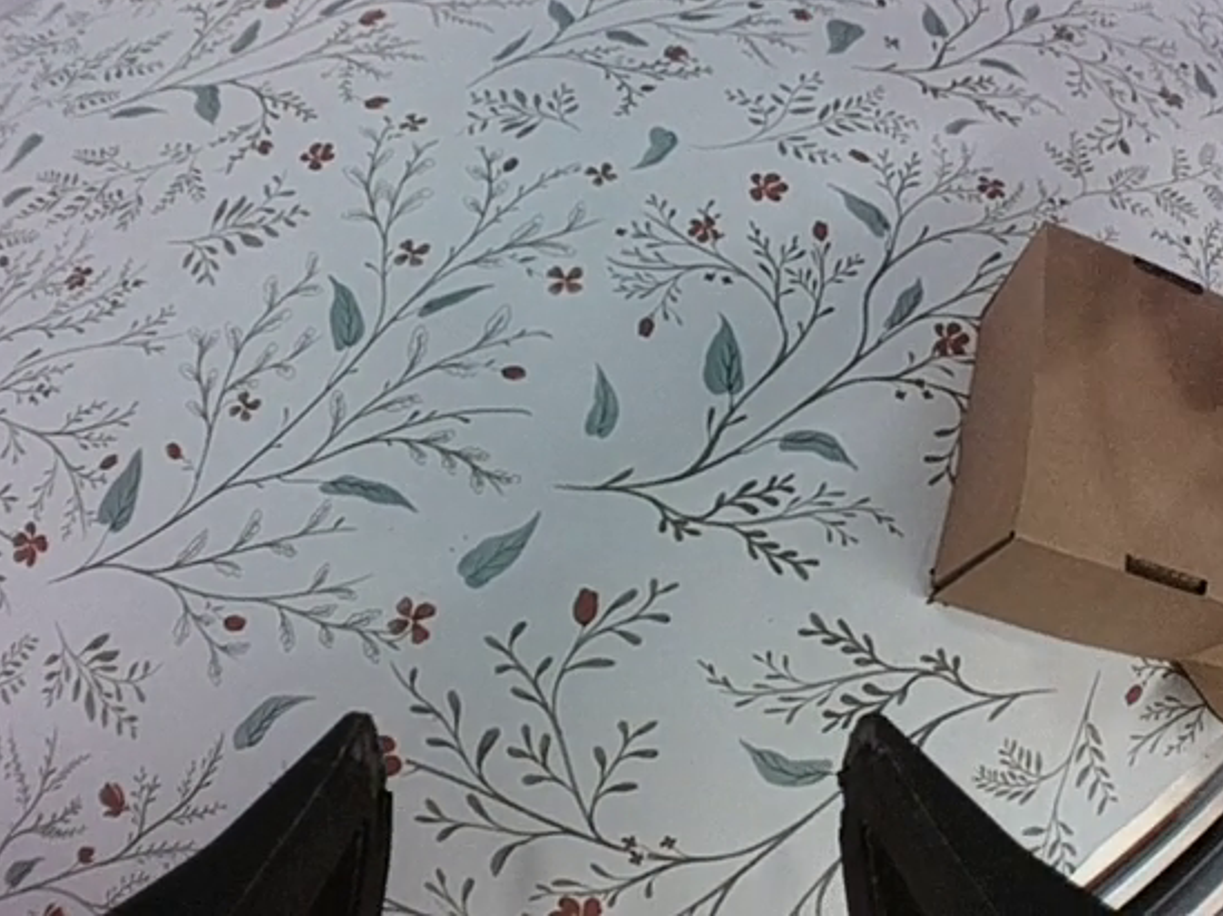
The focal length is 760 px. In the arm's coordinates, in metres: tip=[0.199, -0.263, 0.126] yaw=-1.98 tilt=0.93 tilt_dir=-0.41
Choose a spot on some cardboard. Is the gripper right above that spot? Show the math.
Cardboard: at (1117, 520)
Where the gripper would land: (613, 756)
Offset right in the picture ≈ 0.134 m
Offset up in the picture ≈ 0.048 m
Picture right, in the arm's axes = (cos(yaw), sin(yaw)) = (cos(-1.98), sin(-1.98)) = (-0.398, -0.917)
Picture up, in the arm's axes = (-sin(yaw), cos(yaw)) = (0.917, -0.398)
Move = offset right * picture right + offset up * picture up = 0.134 * (-0.398, -0.917) + 0.048 * (0.917, -0.398) = (-0.009, -0.142) m
New position = tip + move = (0.199, -0.263) + (-0.009, -0.142) = (0.190, -0.405) m
Distance to move = sqrt((-0.009)^2 + (-0.142)^2) = 0.142 m
Lined up (within 0.02 m)? 0.142 >= 0.02, so no
